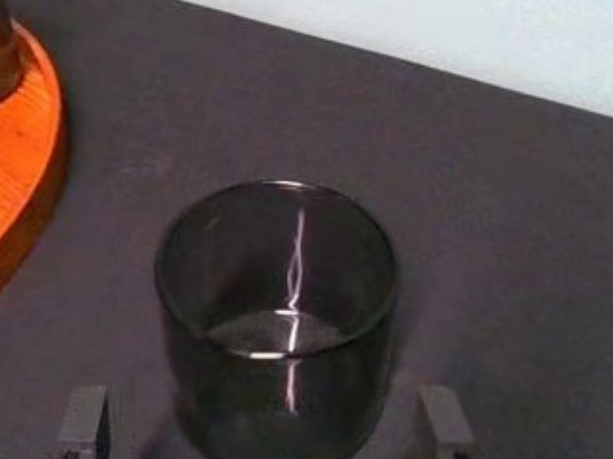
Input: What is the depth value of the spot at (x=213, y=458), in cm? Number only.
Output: 22.7
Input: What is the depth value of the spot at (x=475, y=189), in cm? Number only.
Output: 32.9
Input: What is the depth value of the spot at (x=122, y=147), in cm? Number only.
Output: 34.2
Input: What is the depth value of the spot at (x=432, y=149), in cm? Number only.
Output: 35.0
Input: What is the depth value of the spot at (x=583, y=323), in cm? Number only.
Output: 27.6
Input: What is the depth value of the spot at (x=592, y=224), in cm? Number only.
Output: 31.5
